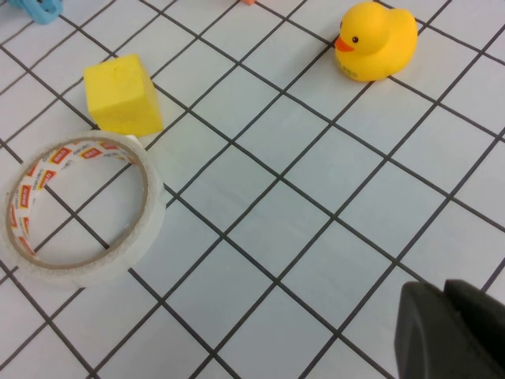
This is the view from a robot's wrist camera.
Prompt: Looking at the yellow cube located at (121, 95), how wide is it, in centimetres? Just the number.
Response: 4.4

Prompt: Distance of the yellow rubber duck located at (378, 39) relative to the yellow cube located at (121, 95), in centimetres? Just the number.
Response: 14.8

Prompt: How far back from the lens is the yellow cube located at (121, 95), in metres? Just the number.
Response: 0.273

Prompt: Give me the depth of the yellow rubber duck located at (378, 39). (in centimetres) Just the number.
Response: 27.0

